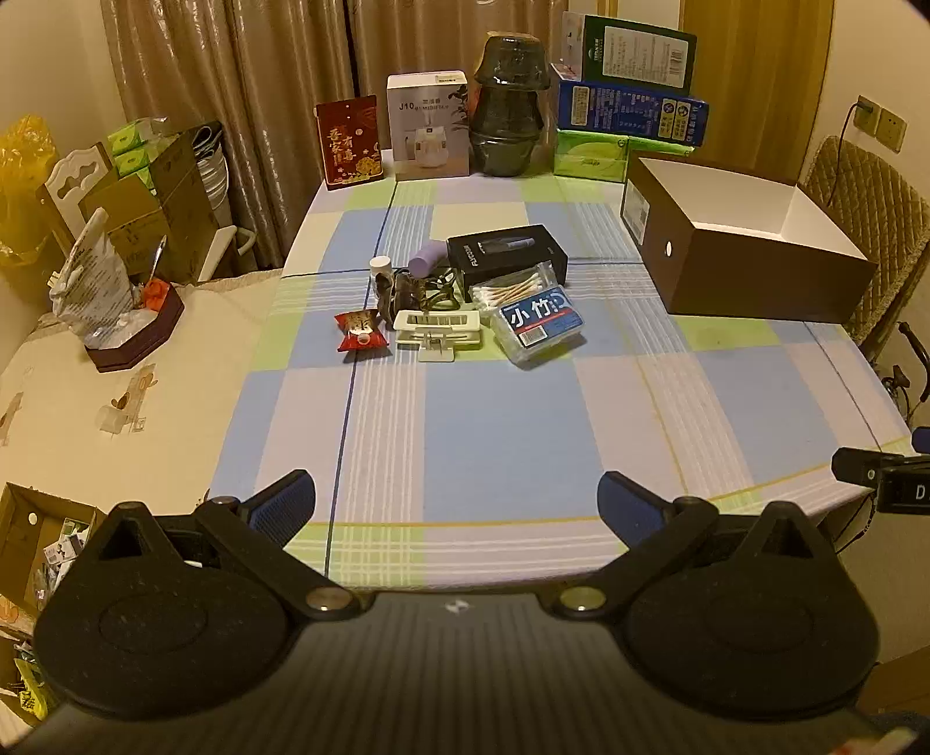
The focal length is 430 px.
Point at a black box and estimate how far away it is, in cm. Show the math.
Pixel: (506, 251)
Edge pixels: (447, 260), (565, 253)
Apparent span = sqrt((565 - 447)^2 + (260 - 253)^2) = 118 px
True span: about 13.7 cm
Distance from the camera = focal length * true span / apparent span = 430 * 13.7 / 118 = 49.9 cm
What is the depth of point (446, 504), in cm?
32.3
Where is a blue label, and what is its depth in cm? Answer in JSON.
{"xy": [538, 323], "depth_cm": 41.0}
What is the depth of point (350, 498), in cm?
32.7
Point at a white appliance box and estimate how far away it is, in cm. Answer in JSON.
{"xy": [429, 125], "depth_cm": 64.3}
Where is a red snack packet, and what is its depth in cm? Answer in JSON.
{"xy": [361, 331], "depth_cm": 42.6}
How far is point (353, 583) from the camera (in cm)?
27.8
